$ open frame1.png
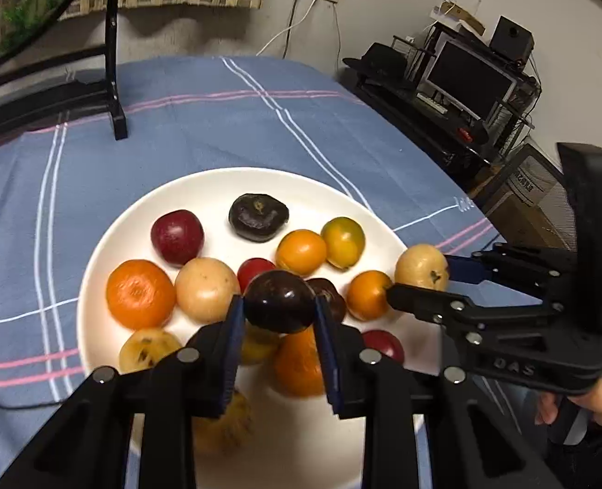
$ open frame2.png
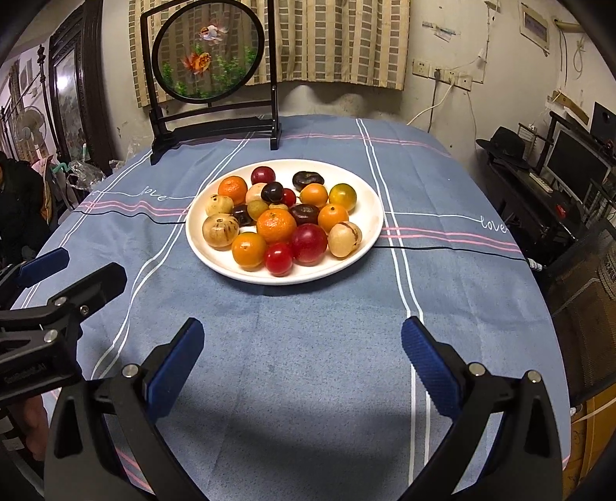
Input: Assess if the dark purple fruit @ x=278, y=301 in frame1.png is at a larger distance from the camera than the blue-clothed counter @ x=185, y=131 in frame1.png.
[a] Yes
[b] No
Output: [b]
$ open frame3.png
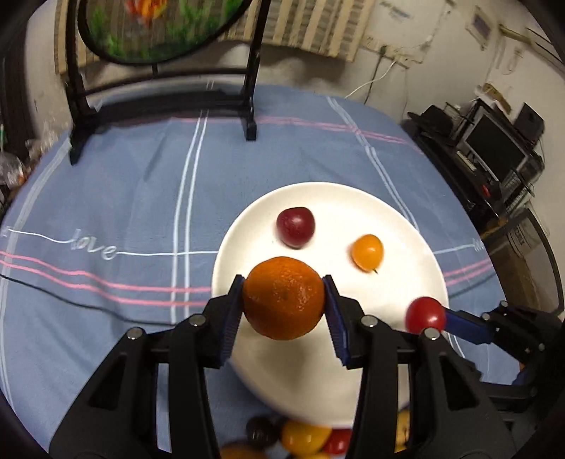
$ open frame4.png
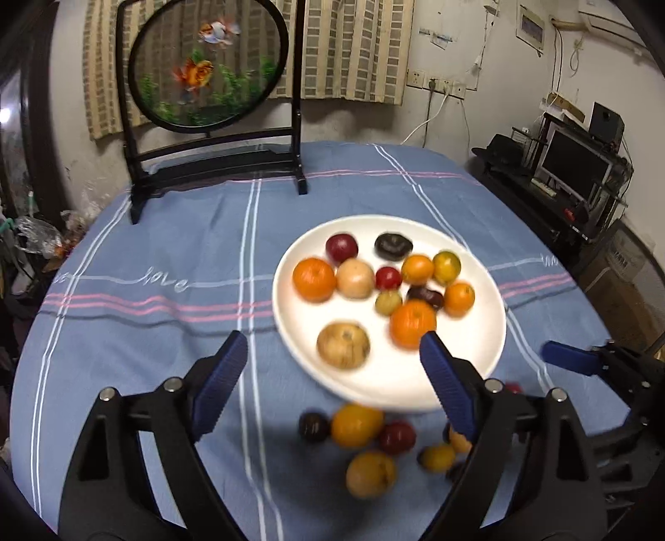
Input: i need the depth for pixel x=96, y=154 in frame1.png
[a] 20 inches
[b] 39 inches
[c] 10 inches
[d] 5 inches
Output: [c]
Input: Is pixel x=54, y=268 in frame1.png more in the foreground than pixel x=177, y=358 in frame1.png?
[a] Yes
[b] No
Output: [b]
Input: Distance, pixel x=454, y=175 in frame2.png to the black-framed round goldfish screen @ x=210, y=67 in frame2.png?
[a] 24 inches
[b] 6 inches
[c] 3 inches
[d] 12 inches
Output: [a]
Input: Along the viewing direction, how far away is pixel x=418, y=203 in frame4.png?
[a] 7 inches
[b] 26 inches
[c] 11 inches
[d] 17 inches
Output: [d]
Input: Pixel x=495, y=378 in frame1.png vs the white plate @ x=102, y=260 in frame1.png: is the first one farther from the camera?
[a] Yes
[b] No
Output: [b]
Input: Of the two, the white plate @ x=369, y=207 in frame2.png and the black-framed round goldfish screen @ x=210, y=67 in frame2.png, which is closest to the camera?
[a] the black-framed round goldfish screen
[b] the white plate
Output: [b]
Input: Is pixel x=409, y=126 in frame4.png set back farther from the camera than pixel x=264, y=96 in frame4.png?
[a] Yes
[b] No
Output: [a]
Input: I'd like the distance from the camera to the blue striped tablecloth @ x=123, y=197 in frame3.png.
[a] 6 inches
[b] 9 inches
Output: [b]
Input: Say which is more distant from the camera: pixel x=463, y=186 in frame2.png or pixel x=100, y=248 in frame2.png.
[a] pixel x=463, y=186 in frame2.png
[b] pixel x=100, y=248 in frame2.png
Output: [a]
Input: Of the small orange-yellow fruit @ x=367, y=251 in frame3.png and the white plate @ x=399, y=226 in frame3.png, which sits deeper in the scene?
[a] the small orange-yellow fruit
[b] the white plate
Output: [b]
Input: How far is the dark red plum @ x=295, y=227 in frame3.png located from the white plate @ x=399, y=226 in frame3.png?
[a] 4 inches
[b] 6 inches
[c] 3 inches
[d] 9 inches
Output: [b]
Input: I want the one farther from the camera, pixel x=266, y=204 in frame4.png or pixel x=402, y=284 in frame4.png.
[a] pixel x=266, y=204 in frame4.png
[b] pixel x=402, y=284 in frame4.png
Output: [a]
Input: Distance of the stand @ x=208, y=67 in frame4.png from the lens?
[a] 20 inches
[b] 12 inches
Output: [b]
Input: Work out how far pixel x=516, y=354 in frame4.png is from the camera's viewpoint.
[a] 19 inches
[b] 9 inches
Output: [b]
